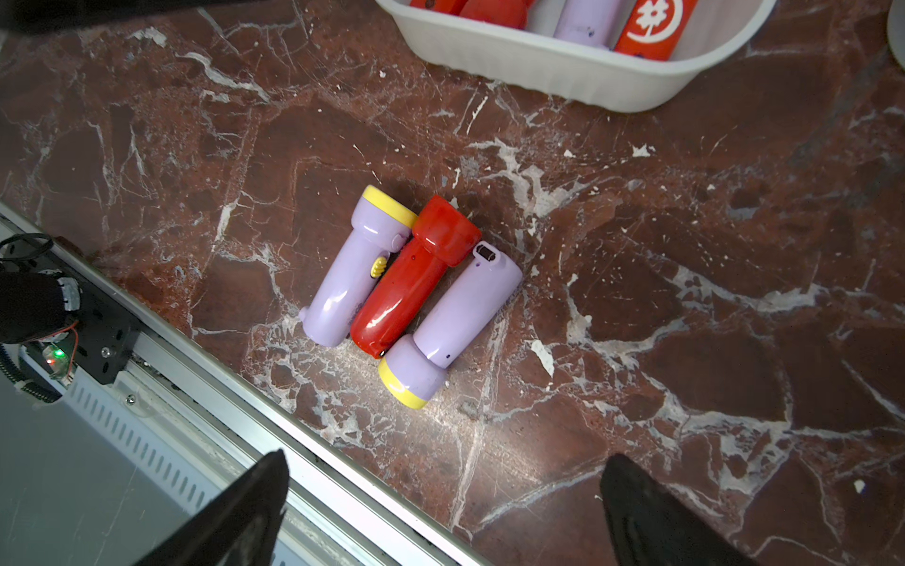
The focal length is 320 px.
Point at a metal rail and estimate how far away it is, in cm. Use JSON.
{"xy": [196, 353], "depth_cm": 31.0}
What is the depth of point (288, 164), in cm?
29.5
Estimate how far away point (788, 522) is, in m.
0.208
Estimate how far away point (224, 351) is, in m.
0.303
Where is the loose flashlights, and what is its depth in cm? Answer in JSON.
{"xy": [416, 288], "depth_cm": 23.3}
